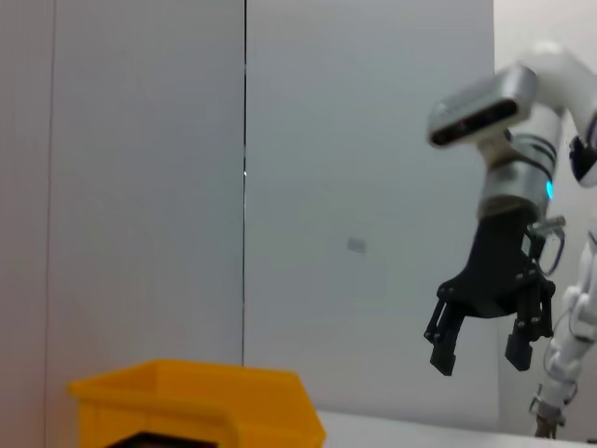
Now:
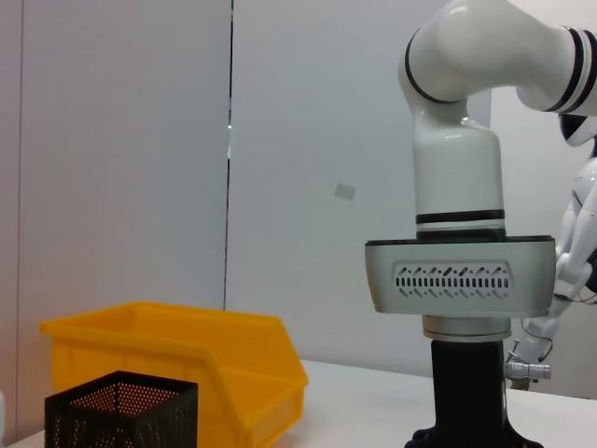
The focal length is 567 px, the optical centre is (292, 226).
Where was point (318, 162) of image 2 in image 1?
[330, 216]
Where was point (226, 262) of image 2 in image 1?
[243, 316]
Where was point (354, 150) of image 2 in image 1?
[364, 204]
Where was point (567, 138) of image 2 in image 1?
[579, 179]
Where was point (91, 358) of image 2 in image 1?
[116, 419]
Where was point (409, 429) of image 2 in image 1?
out of view
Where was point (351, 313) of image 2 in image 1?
[368, 363]
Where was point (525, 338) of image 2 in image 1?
[549, 381]
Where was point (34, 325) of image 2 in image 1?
[61, 386]
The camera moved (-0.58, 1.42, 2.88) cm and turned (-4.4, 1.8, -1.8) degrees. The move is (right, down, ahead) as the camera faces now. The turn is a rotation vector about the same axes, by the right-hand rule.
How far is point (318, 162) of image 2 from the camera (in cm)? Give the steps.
Match in image 1: (330, 216)
Lens distortion: small
Corrected for the turn = (330, 216) rotated by (4.4, -1.8, 1.8) degrees = (313, 173)
Parallax in y = 173 - 162 = 11 px
Pixels from centre = 173 - 226 = -53 px
Depth = (focal length * move down - pixels from centre * move ahead) / parallax = (567 * 1.42 - (-53) * 2.88) / 11 = (805.14 - (-152.64)) / 11 = 957.78 / 11 = 87.1 cm
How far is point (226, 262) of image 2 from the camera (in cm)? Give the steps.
Match in image 1: (243, 316)
Lens distortion: small
Corrected for the turn = (243, 316) rotated by (4.4, -1.8, 1.8) degrees = (223, 270)
Parallax in y = 270 - 262 = 8 px, too small to triangulate
Depth: about 92.4 cm
